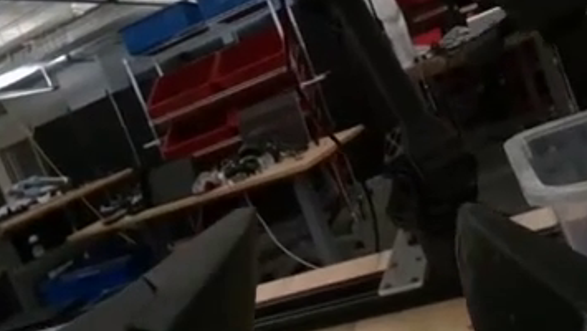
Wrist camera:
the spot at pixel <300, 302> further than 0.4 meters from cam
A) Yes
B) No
A
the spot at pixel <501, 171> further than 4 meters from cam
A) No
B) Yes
A
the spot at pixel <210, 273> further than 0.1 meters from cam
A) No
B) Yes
A
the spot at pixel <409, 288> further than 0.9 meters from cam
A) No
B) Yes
A
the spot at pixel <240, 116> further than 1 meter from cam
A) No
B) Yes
B
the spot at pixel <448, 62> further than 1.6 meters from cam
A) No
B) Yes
B
